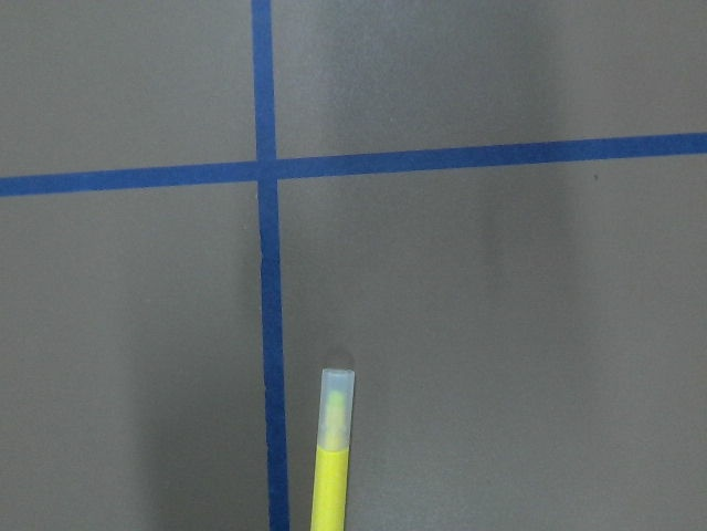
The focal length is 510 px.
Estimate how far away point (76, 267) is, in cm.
26.3
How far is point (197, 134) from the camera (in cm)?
25.8
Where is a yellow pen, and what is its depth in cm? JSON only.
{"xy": [337, 381], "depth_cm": 24.4}
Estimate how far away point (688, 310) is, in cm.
24.2
